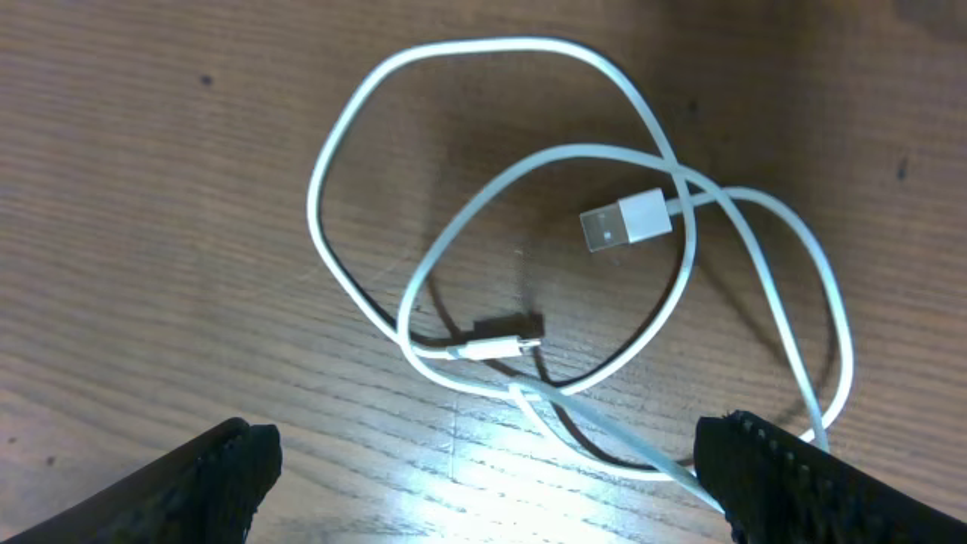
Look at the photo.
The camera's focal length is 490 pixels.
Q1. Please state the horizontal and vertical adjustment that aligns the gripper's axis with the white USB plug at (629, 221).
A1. 0.045 m to the right and 0.019 m up

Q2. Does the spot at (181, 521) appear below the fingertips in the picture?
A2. yes

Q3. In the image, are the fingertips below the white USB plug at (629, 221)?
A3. yes

